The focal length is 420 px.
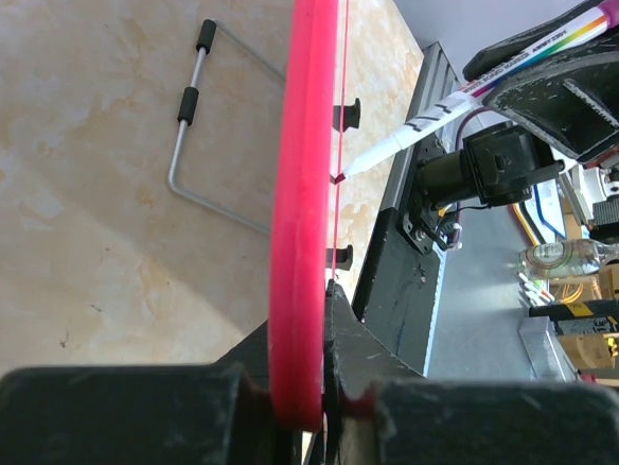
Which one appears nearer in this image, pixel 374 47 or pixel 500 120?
pixel 374 47

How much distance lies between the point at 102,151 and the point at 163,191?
0.04 metres

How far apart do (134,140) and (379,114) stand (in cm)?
33.4

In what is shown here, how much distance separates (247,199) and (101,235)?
0.12 metres

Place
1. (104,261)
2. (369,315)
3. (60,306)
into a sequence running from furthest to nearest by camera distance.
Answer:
(369,315) → (104,261) → (60,306)

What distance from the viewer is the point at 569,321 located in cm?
69.8

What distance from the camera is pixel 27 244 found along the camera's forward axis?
0.20m

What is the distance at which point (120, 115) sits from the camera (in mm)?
256

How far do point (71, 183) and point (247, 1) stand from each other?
24.1cm

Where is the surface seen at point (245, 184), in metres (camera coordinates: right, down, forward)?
(-0.050, -0.037, 0.323)

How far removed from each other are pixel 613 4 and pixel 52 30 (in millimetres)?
276

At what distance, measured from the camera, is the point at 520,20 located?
64.9 cm

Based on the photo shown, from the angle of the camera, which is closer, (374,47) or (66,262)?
(66,262)

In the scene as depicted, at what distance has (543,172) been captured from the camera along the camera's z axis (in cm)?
44.6

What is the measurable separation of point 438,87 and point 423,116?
54.0 cm

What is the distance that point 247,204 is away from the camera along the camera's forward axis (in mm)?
320

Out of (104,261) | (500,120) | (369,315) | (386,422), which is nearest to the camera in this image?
(386,422)

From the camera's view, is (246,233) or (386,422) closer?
(386,422)

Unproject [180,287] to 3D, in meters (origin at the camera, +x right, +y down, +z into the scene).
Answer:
(-0.082, 0.035, 0.263)

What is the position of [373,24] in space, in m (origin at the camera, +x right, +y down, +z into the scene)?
(0.085, -0.275, 0.551)

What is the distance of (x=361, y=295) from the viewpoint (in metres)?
0.41

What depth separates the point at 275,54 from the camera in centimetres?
38.2

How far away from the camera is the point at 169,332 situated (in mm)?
250
